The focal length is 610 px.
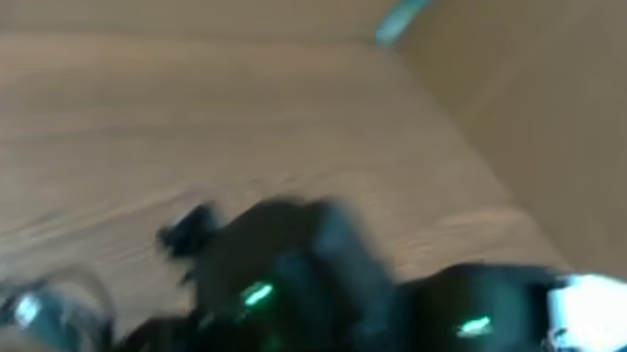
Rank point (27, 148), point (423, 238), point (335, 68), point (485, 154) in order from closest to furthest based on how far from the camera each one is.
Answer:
point (27, 148) < point (423, 238) < point (335, 68) < point (485, 154)

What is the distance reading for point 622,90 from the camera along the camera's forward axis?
3.104 ft

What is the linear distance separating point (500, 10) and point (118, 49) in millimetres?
647

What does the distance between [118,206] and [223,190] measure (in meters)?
0.135

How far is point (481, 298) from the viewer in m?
0.301

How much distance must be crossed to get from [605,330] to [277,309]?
14.6cm

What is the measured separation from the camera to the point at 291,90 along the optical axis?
2.956ft

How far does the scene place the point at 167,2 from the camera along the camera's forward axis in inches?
30.56

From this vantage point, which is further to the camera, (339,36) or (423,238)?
(339,36)

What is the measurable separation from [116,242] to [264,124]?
30.5 centimetres

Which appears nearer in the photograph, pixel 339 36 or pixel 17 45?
pixel 17 45

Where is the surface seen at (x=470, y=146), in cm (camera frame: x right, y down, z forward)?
(27.2, -5.2, 110.4)

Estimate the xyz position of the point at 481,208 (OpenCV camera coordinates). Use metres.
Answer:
(0.258, 0.050, 0.983)

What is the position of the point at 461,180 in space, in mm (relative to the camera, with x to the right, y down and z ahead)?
(232, 7, 1003)

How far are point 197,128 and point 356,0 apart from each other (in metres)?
0.429

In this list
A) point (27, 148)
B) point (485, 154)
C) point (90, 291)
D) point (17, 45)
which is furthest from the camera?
point (485, 154)

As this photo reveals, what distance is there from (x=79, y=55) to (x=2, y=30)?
0.290 feet

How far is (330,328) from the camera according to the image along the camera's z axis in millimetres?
298

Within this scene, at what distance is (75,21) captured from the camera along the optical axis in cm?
70.9

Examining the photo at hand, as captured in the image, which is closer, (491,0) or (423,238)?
(423,238)

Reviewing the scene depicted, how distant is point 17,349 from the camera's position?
45.0cm

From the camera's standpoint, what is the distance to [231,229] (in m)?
0.319

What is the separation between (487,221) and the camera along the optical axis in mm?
965
